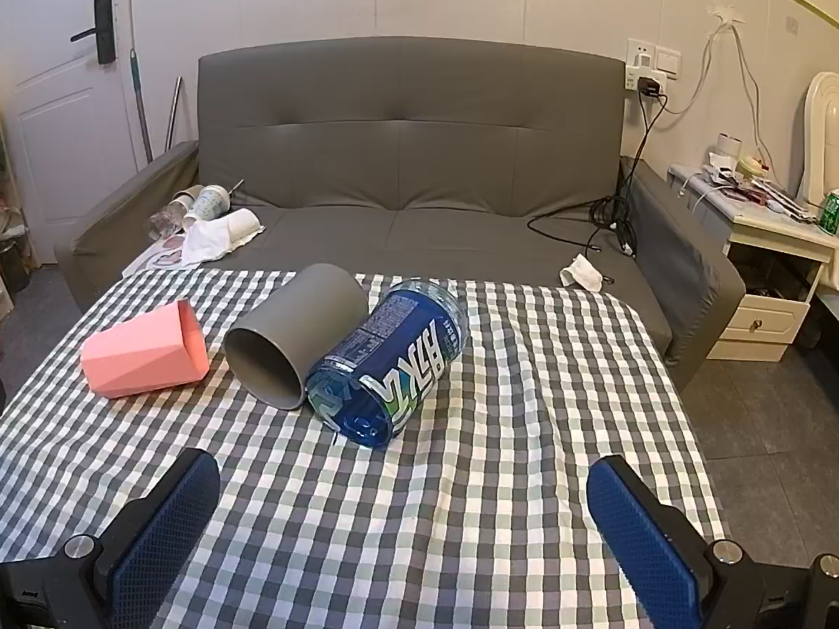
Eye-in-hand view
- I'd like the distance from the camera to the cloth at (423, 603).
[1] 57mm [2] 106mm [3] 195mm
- [3] 195mm
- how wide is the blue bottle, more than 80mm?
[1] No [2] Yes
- [1] No
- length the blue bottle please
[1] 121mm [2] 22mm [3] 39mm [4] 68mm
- [1] 121mm
